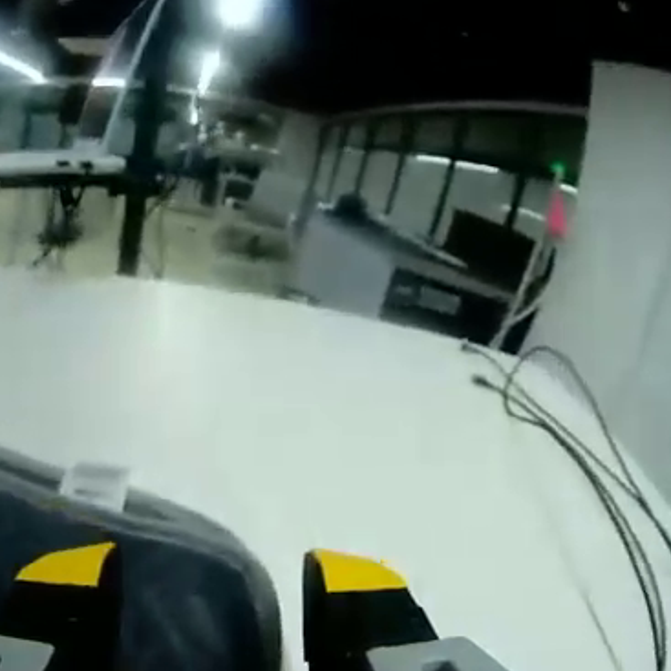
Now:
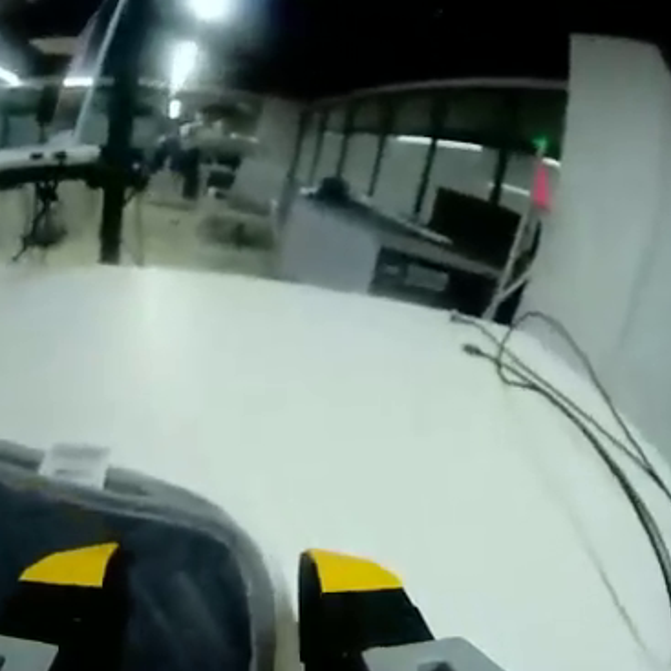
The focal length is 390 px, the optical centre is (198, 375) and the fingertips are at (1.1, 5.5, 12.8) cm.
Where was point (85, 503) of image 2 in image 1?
[104, 525]
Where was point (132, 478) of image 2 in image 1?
[151, 501]
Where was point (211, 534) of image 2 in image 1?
[227, 562]
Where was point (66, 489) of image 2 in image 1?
[87, 510]
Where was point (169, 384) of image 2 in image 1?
[185, 404]
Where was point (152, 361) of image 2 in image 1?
[169, 379]
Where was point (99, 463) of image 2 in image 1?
[119, 484]
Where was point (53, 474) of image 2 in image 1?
[74, 494]
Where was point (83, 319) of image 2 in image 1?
[101, 331]
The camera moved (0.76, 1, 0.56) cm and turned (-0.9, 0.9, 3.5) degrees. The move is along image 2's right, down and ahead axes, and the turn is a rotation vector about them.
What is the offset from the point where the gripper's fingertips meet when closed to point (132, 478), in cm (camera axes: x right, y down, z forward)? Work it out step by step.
In image 1: (151, 501)
Lens distortion: small
Without the rotation = (151, 501) rotated by (0.9, -0.9, -3.5) degrees = (153, 497)
Disparity in x = 153 - 132 = 21 px
Pixels from centre = 153 - 198 = -45 px
Depth = (focal length · move right - pixels from centre · move ahead) / disparity = (390 · 0.76 - (-45) · 0.56) / 21 = (296.4 - (-25.2)) / 21 = 321.6 / 21 = 15.3 cm
Right of the camera ≈ -2.7 cm
Down from the camera ≈ 4.2 cm
Offset = (right, down, depth) - fingertips = (-2.7, 4.2, 15.3) - (1.1, 5.5, 12.8) = (-3.8, -1.3, 2.5) cm
If I closed now, would that point be between the fingertips? no
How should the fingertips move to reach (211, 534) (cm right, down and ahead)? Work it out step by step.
In image 1: (227, 562)
Lens distortion: too large to triangulate
Depth by eye ≈ 12.5 cm
Right of the camera ≈ 0.4 cm
Down from the camera ≈ 5.4 cm
Offset = (right, down, depth) - fingertips = (0.4, 5.4, 12.5) - (1.1, 5.5, 12.8) = (-0.7, -0.1, -0.3) cm
If I closed now, would that point be between the fingertips? yes
